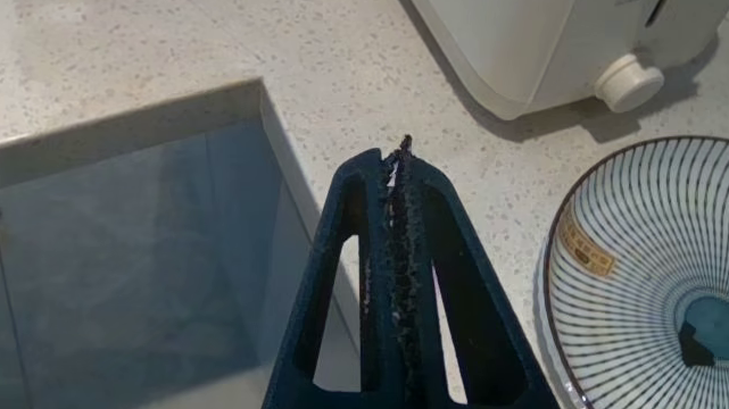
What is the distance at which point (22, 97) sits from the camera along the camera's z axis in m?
0.373

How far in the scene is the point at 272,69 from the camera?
402 mm

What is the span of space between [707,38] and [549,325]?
0.165m

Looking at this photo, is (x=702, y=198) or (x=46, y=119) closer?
(x=46, y=119)

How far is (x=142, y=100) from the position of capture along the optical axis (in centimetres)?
38.2

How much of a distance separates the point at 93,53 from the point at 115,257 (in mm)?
870

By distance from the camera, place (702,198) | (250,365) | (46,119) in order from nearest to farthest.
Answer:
(46,119), (702,198), (250,365)

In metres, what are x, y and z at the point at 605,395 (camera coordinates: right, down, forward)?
(0.110, 0.089, 0.343)

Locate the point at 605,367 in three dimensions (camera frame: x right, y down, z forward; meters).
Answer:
(0.113, 0.077, 0.351)

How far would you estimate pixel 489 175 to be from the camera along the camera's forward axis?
389mm

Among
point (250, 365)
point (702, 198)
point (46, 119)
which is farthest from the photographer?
point (250, 365)

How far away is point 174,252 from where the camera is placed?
4.005 feet

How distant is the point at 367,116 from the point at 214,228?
35.46 inches

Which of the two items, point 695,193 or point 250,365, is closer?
point 695,193

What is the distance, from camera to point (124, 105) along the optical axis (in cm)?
37.9

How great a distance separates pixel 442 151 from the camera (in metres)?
0.392

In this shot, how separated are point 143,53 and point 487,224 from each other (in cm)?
20.8

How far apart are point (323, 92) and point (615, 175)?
158mm

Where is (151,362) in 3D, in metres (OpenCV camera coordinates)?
(-0.343, 0.253, 1.135)

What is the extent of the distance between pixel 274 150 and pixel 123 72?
0.093 meters

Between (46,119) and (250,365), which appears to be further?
(250,365)

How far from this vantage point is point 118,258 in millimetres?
1200

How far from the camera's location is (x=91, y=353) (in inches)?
44.15
